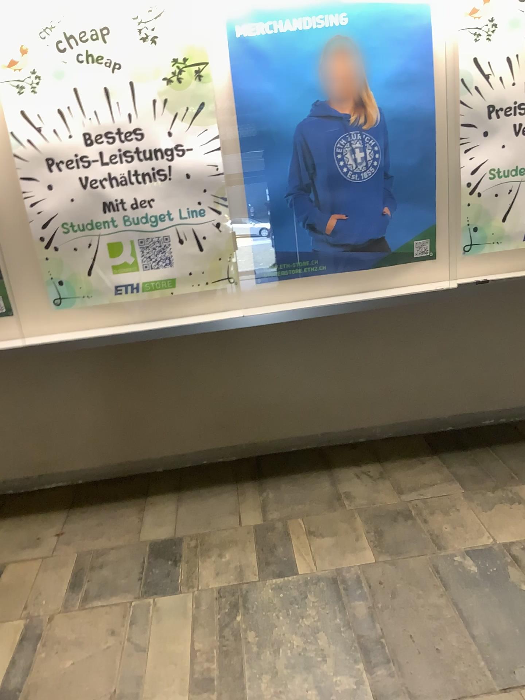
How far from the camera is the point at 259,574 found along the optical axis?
2145mm

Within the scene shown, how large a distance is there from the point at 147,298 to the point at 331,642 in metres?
1.58

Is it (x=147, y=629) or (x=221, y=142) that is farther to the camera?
(x=221, y=142)

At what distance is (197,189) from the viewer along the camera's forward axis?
2.51 meters

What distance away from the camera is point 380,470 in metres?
2.71

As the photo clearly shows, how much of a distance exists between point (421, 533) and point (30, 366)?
1.87 m

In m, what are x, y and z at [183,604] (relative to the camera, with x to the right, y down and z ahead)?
(-0.27, 0.92, 2.04)

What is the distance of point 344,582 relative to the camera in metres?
2.05

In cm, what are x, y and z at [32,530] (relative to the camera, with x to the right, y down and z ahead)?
(-101, 83, 258)

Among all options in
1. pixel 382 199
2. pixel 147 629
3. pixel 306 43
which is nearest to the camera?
pixel 147 629

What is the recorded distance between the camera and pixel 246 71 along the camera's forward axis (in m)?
2.38

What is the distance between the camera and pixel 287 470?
2.80 m

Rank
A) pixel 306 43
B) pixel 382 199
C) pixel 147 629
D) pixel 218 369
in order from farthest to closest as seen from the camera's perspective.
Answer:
pixel 218 369
pixel 382 199
pixel 306 43
pixel 147 629

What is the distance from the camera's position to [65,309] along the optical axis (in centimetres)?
262

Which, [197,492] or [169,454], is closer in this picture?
[197,492]

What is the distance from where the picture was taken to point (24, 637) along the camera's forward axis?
6.53ft

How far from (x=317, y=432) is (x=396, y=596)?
109 cm

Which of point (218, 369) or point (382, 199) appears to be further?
point (218, 369)

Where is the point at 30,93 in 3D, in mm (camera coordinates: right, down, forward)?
(-927, -1000, 2344)

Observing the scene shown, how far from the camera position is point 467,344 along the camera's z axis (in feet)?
9.48

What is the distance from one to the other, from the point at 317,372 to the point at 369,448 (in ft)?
1.54

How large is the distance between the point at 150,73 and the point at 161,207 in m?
0.53

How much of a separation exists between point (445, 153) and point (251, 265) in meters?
0.98
